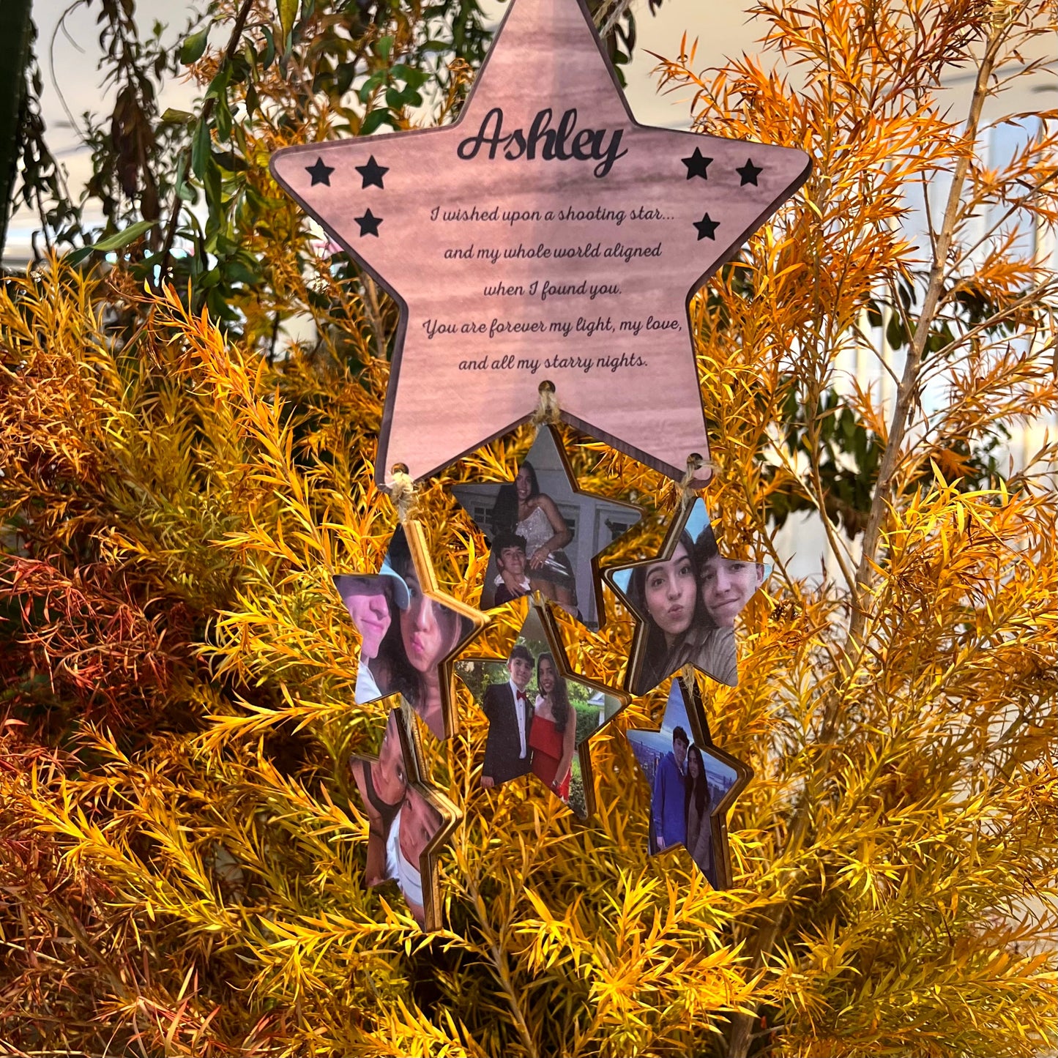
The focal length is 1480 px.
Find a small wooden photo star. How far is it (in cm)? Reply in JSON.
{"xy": [404, 819], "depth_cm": 53.8}
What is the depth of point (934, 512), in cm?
57.7
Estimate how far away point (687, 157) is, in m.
0.51
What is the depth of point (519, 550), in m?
0.52
